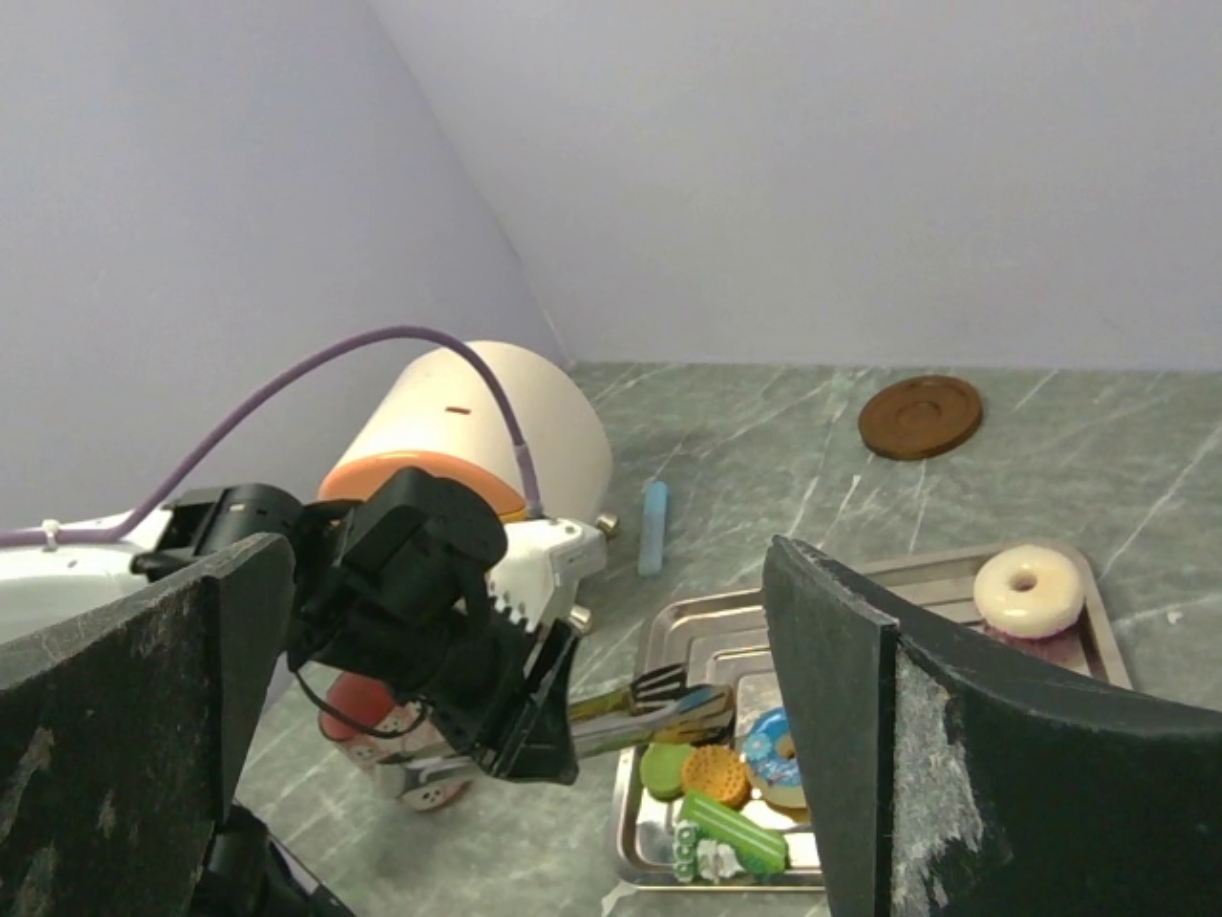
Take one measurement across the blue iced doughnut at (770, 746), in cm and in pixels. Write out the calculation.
Real size ≈ 6.0 cm
Edges: (759, 717), (784, 807)
Size in pixels = √((784 − 759)² + (807 − 717)²) = 93 px
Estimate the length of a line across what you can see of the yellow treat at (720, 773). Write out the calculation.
Real size ≈ 4.7 cm
Edges: (687, 760), (749, 785)
Size in pixels = √((749 − 687)² + (785 − 760)²) = 67 px
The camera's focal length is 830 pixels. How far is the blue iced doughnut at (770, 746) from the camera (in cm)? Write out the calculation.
Depth = focal length × real size / size in pixels = 830 × 6.0 / 93 = 53.5 cm
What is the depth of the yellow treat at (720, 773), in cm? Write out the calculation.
Depth = focal length × real size / size in pixels = 830 × 4.7 / 67 = 58.2 cm
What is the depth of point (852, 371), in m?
0.89
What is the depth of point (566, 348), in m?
1.21
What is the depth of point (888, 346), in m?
0.86
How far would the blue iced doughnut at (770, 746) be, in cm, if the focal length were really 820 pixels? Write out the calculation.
Depth = focal length × real size / size in pixels = 820 × 6.0 / 93 = 52.9 cm
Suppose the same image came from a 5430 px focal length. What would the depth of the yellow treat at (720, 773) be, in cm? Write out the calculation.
Depth = focal length × real size / size in pixels = 5430 × 4.7 / 67 = 380.9 cm
